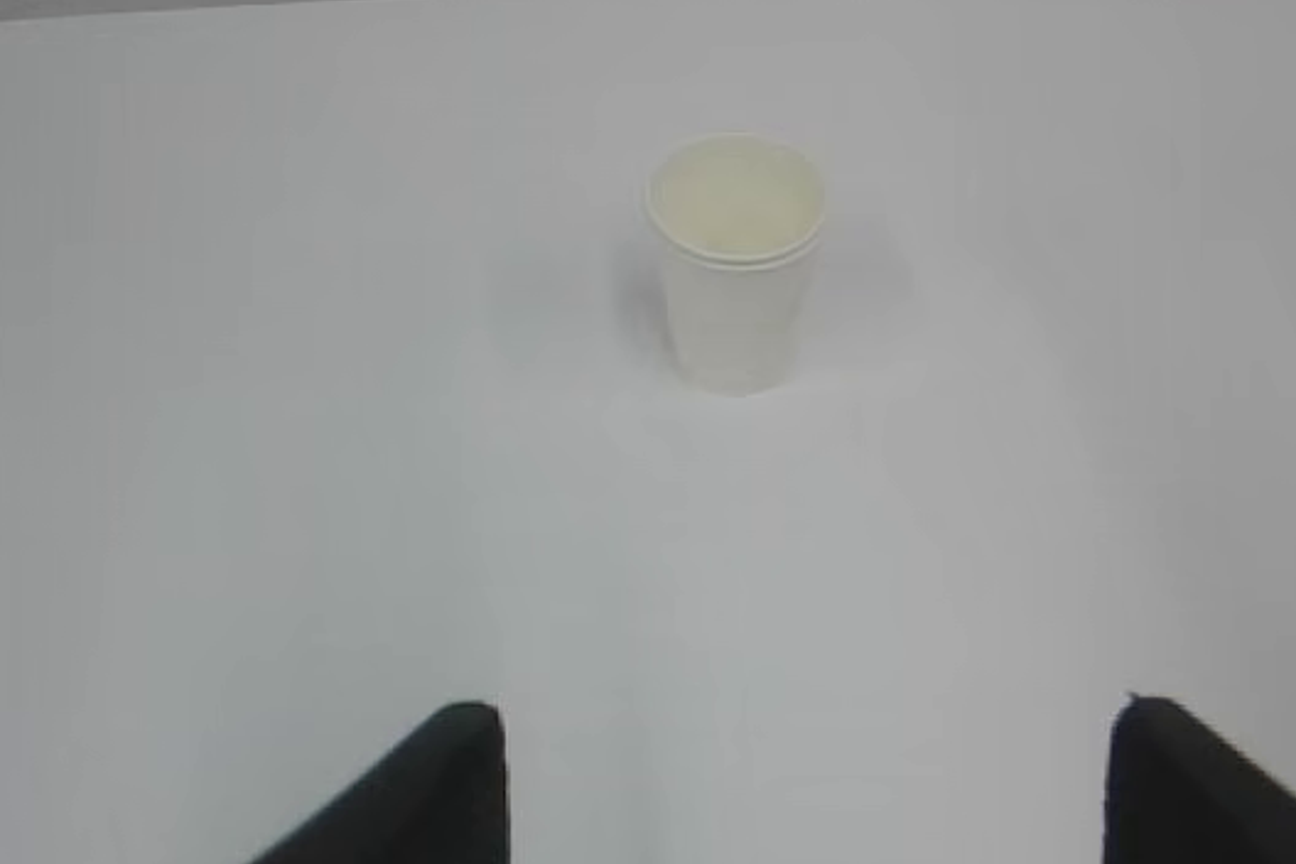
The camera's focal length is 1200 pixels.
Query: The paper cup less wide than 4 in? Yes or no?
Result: yes
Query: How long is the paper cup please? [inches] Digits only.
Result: 4.1
